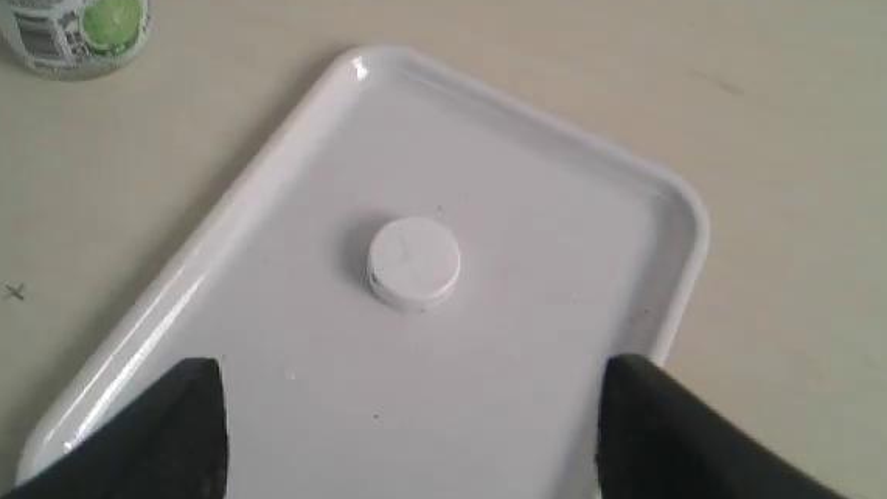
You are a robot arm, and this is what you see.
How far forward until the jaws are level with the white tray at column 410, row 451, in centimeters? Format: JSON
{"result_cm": 14.3}
